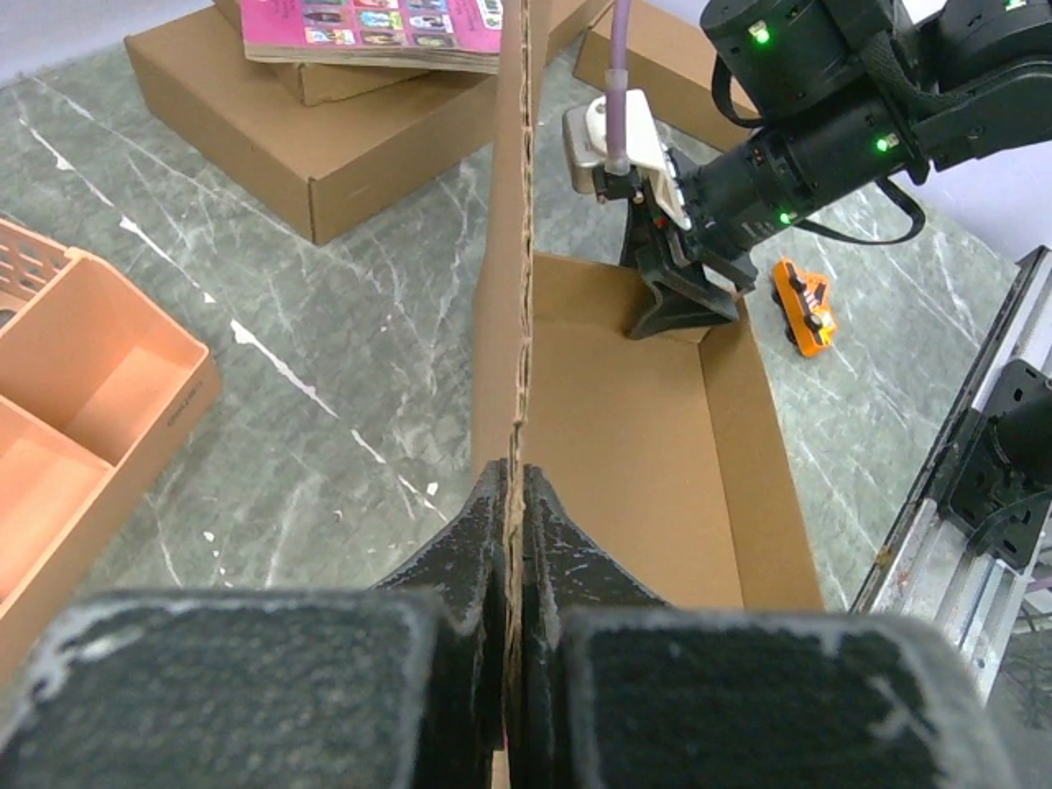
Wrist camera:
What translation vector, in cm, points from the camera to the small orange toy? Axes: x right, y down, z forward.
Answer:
22.7, -8.5, 52.5
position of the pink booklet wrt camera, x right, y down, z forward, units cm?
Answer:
-8.7, -25.7, 44.8
